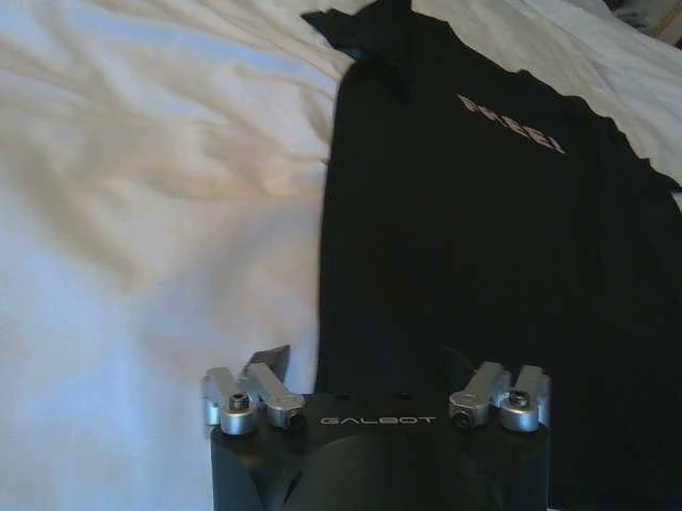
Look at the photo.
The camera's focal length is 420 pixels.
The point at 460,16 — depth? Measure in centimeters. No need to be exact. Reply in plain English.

From the viewpoint of this photo, the point at 460,16 is 85 cm away.

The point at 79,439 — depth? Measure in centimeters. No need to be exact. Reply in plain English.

From the viewpoint of this photo, the point at 79,439 is 17 cm away.

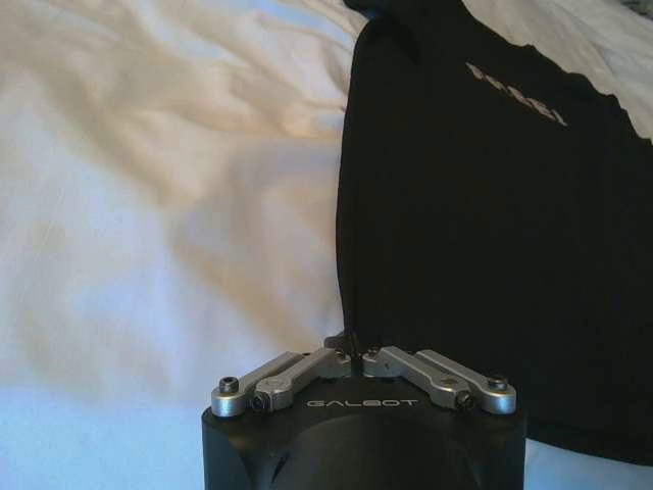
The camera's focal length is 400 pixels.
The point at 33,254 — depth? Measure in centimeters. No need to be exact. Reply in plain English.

From the viewpoint of this photo, the point at 33,254 is 18 cm away.

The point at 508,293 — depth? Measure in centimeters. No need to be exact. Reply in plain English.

From the viewpoint of this photo, the point at 508,293 is 32 cm away.

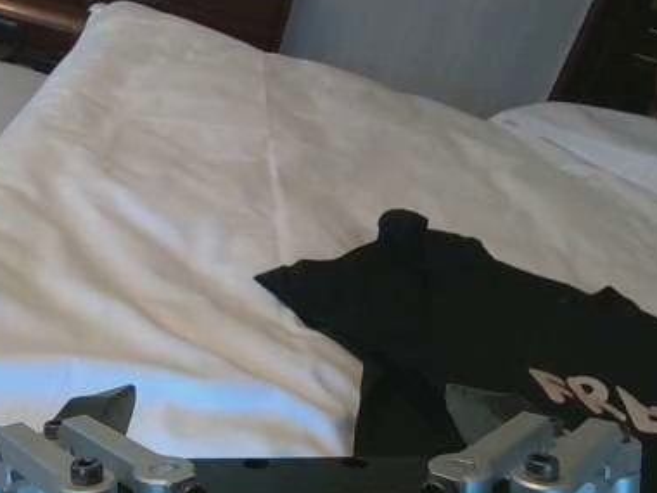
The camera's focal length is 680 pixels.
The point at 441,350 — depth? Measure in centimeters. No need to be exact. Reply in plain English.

From the viewpoint of this photo, the point at 441,350 is 55 cm away.

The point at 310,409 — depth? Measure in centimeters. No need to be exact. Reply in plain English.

From the viewpoint of this photo, the point at 310,409 is 40 cm away.

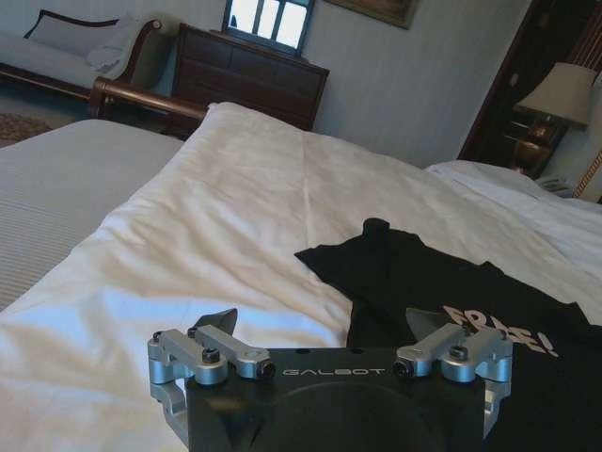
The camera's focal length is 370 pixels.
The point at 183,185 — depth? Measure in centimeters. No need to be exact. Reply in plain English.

From the viewpoint of this photo, the point at 183,185 is 68 cm away.

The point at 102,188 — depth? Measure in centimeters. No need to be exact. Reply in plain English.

From the viewpoint of this photo, the point at 102,188 is 96 cm away.

